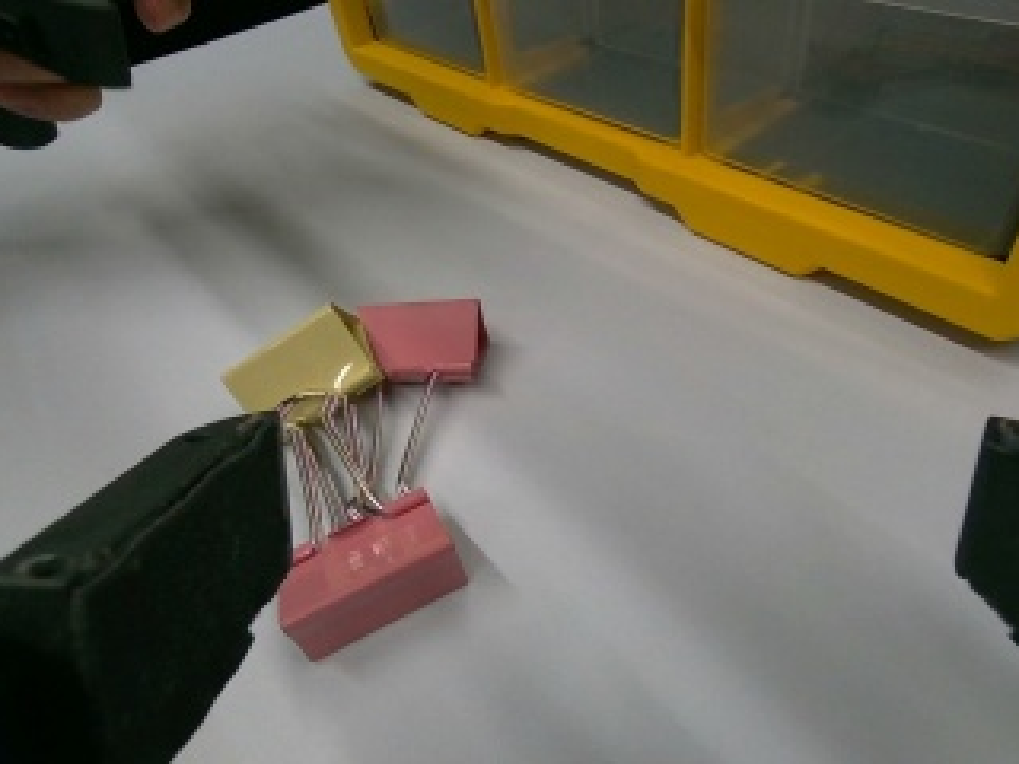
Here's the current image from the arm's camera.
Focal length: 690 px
Query: How wide is the pink clip near x=383, y=565, for grasping purposes? Reply in plain English.
Result: The physical width of the pink clip near x=383, y=565 comes out to 2.5 cm.
Query: wondering how long the pink clip near x=383, y=565 is
Reply in plain English.
Result: Judging from the image, the pink clip near x=383, y=565 is about 4.1 cm long.
Query: What's the depth to the pink clip near x=383, y=565? Reply in plain English.
Result: Looking through the camera, the pink clip near x=383, y=565 is about 16.4 cm away.
